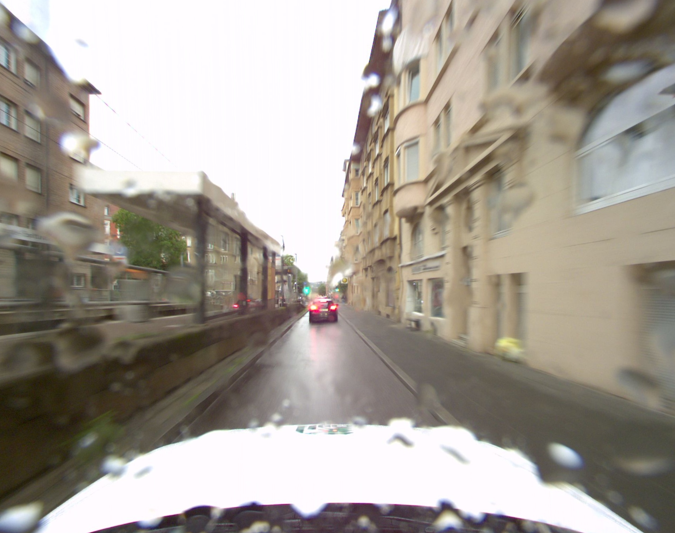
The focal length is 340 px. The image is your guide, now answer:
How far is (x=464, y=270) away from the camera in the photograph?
11.0m

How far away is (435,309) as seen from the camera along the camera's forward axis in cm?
1406

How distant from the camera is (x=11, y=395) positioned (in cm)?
211

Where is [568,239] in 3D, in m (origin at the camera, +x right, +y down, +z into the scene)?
(3.93, -0.43, 6.15)

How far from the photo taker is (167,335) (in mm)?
4800

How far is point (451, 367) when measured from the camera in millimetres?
6902

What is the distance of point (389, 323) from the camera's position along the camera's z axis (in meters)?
17.9

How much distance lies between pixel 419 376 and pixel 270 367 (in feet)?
10.2

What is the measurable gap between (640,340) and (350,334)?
9.72 metres

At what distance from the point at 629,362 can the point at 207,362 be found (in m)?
6.65

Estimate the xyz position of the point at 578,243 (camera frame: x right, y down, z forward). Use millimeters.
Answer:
(3928, -353, 5891)

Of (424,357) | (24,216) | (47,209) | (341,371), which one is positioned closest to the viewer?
(47,209)

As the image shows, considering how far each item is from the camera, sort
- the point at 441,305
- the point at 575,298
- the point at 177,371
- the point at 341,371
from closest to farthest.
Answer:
the point at 177,371 < the point at 575,298 < the point at 341,371 < the point at 441,305

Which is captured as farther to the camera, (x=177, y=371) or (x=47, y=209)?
(x=177, y=371)

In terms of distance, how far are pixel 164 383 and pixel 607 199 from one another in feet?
23.1

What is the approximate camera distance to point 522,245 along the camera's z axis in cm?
754

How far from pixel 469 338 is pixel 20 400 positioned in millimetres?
9411

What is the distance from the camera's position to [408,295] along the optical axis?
17.7 metres

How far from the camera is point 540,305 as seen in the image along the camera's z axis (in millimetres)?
6849

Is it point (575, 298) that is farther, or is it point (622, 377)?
point (575, 298)

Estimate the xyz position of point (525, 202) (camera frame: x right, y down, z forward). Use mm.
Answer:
(3894, -1285, 7534)

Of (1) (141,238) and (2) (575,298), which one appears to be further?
(1) (141,238)

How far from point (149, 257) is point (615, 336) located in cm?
4997
